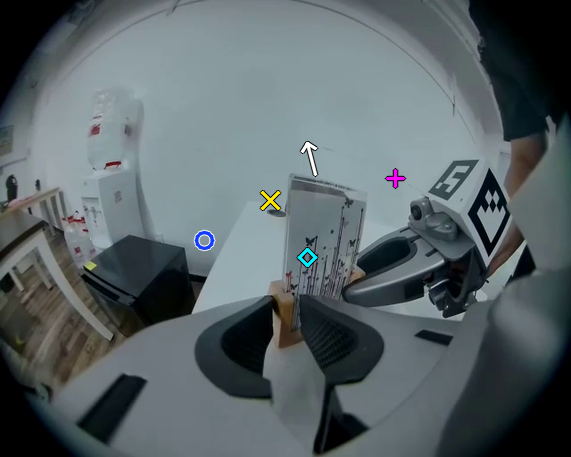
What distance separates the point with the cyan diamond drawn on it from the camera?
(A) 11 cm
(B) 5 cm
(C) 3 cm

A

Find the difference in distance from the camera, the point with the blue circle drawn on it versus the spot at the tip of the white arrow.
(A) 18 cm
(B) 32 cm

A

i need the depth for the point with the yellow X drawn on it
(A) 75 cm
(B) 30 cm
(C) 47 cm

A

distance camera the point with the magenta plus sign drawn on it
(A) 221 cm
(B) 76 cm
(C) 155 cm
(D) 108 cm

B

